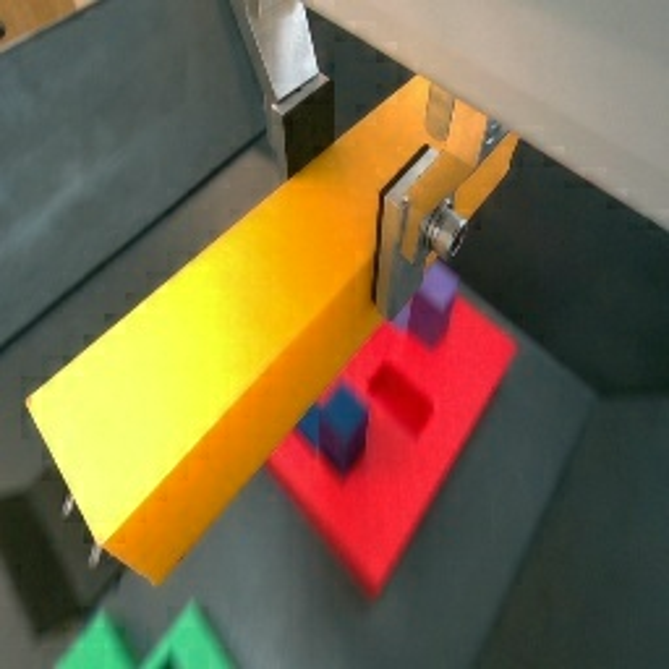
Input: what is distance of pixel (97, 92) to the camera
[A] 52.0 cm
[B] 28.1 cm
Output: [A] 52.0 cm
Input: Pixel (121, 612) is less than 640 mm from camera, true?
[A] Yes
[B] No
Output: [A] Yes
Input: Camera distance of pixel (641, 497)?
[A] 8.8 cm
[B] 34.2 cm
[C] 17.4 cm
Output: [B] 34.2 cm
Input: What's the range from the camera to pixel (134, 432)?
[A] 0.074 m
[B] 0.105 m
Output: [B] 0.105 m
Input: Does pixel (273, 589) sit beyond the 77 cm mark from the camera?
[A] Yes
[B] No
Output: [B] No
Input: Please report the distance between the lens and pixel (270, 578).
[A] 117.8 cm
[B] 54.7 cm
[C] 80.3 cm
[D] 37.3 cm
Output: [D] 37.3 cm
